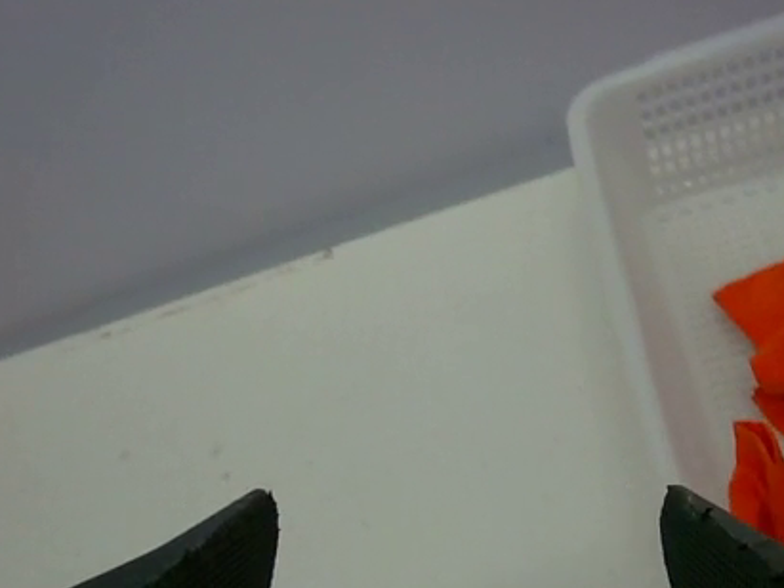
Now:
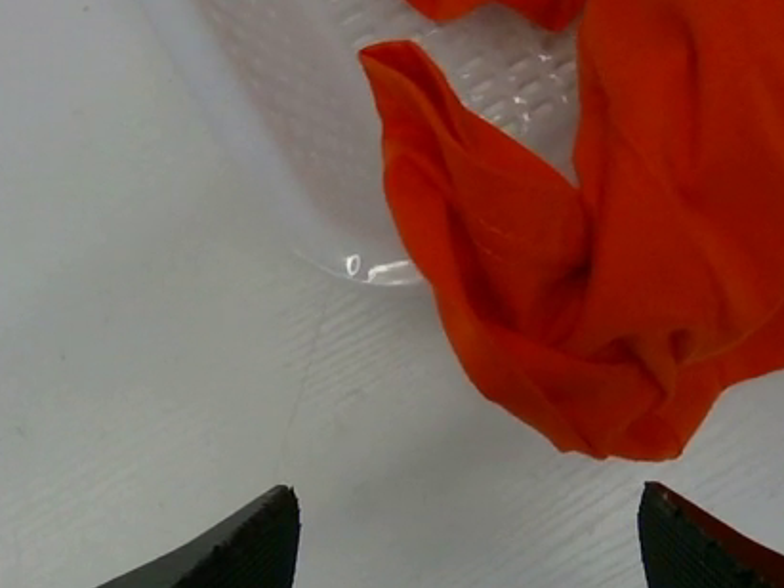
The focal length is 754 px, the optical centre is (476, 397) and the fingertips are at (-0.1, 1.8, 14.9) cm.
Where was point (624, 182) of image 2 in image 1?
out of view
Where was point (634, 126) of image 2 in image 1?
out of view
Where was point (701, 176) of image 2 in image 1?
out of view
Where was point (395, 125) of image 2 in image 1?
[744, 457]
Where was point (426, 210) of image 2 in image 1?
[749, 502]
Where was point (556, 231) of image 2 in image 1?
out of view
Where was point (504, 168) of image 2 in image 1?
out of view
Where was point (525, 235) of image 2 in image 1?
out of view
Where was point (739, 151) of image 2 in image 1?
out of view
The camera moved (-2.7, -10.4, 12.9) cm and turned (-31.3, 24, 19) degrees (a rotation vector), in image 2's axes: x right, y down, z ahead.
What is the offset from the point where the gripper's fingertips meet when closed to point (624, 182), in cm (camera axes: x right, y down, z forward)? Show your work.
In image 1: out of view, so can't triangulate
Estimated depth ~ 17.1 cm
Right of the camera = (x - centre x) * depth / focal length = (624 - 476) * 17.1 / 754 = 3.4 cm
Down from the camera = (y - centre y) * depth / focal length = (182 - 397) * 17.1 / 754 = -4.9 cm
From the fingertips = (right, down, depth) - fingertips = (3.4, -4.9, 17.1) - (-0.1, 1.8, 14.9) = (3.5, -6.7, 2.2) cm
Between the fingers? no
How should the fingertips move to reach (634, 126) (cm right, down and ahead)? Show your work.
In image 1: out of view, so can't triangulate
Estimated depth ~ 17.1 cm
Right of the camera = (x - centre x) * depth / focal length = (634 - 476) * 17.1 / 754 = 3.6 cm
Down from the camera = (y - centre y) * depth / focal length = (126 - 397) * 17.1 / 754 = -6.1 cm
From the fingertips = (right, down, depth) - fingertips = (3.6, -6.1, 17.1) - (-0.1, 1.8, 14.9) = (3.7, -7.9, 2.2) cm
Between the fingers? no
